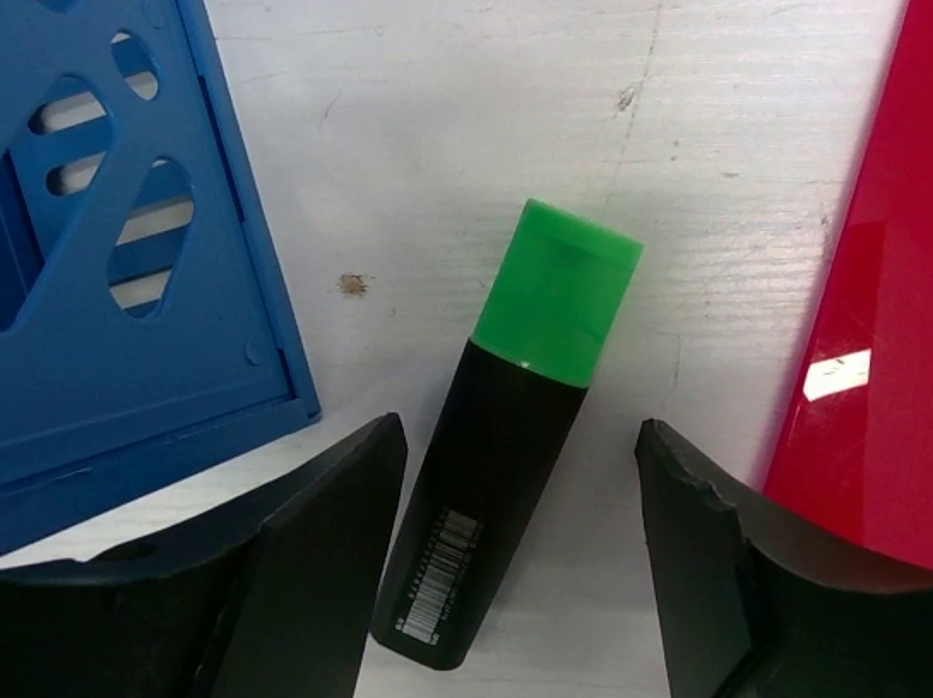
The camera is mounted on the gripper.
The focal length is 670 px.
How far is the green-capped black highlighter from the end of the gripper fingers?
Answer: 1.1 cm
